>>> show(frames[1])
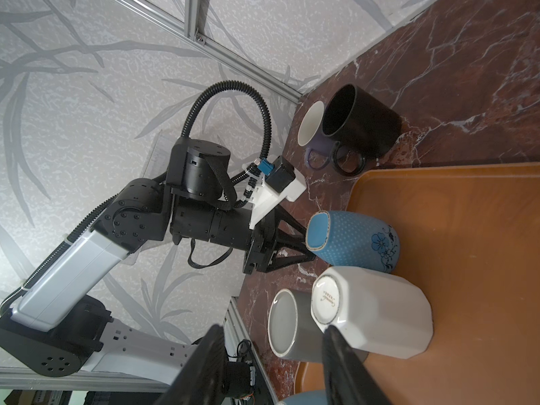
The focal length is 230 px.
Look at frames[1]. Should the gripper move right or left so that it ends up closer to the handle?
right
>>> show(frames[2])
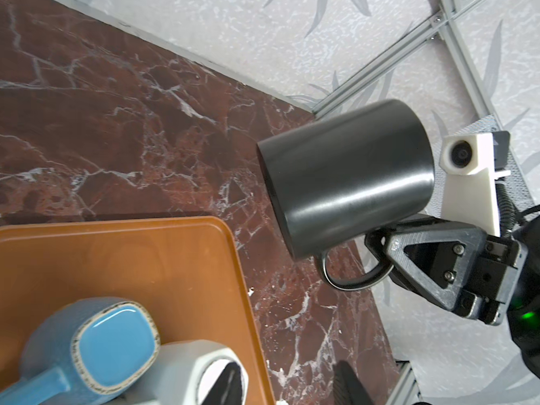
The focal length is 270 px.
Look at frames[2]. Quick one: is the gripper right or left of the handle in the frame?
right
